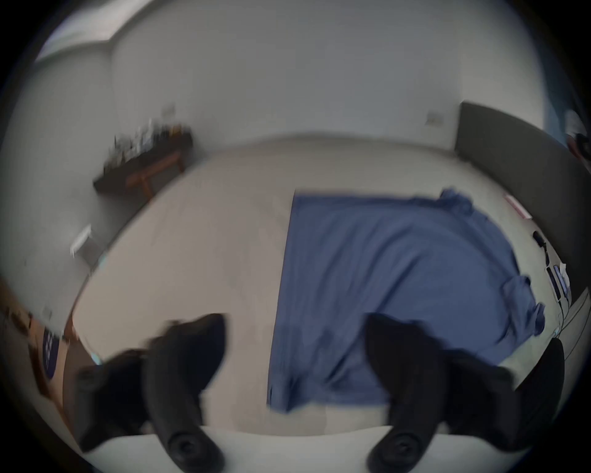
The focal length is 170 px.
<question>Between the surface at (x=288, y=383) and the surface at (x=358, y=320), what's the distance? No need to be exact.</question>
<answer>Approx. 13 cm</answer>
<question>How far is the surface at (x=395, y=313) from where the picture was taken? No need to be exact.</question>
<answer>Approx. 21 cm</answer>
<question>Range to the surface at (x=288, y=383)? No need to be exact.</question>
<answer>Approx. 16 cm</answer>
<question>depth of the surface at (x=323, y=266)
No need to be exact.</question>
<answer>Approx. 29 cm</answer>
<question>What's the distance to the surface at (x=151, y=247) from the camera position? No need to be exact.</question>
<answer>Approx. 36 cm</answer>
<question>Could you check which is nearer to the camera, the surface at (x=161, y=198) or the surface at (x=358, y=320)?</question>
<answer>The surface at (x=358, y=320)</answer>
